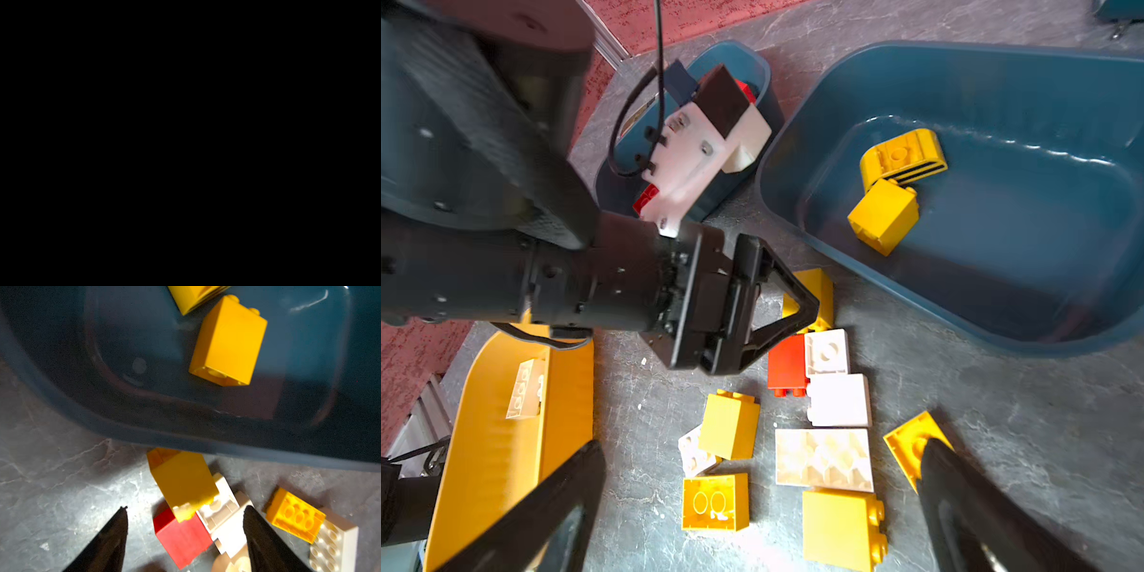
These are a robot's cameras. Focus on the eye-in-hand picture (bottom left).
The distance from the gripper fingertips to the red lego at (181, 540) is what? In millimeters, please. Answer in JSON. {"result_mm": 47}
